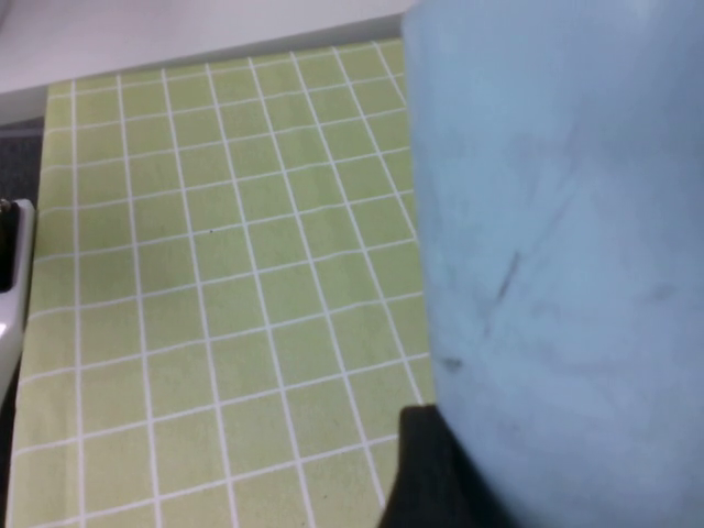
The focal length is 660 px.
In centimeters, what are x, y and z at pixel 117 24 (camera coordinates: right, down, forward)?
(-23.4, -25.8, 69.4)

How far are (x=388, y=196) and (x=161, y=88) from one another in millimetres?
267

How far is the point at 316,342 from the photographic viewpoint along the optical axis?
1.548ft

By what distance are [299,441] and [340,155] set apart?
0.27m

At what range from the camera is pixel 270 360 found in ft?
1.52

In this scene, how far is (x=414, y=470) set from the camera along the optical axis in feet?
0.30

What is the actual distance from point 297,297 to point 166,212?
5.68 inches

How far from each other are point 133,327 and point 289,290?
0.12 m

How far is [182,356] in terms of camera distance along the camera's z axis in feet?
1.54

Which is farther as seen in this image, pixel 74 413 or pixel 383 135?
pixel 383 135

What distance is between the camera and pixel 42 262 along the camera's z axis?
1.722ft

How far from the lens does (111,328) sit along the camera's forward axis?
48.6 centimetres

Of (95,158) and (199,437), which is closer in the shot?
(199,437)

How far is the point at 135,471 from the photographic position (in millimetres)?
418

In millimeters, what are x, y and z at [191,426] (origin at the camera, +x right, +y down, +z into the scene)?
(-99, 100, 436)

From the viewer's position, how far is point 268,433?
430 mm
